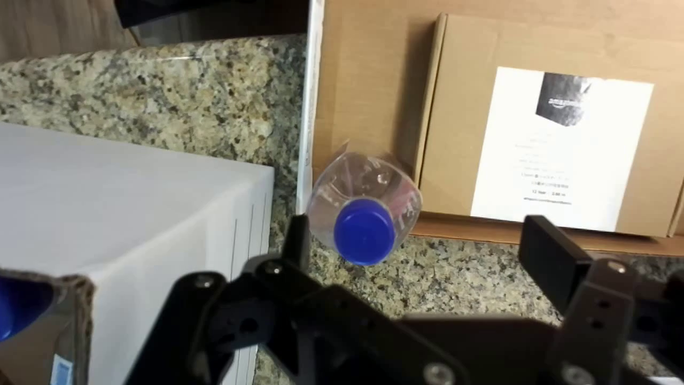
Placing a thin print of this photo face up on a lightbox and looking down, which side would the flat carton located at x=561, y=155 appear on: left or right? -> Right.
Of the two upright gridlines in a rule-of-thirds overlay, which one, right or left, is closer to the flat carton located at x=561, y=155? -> Right.
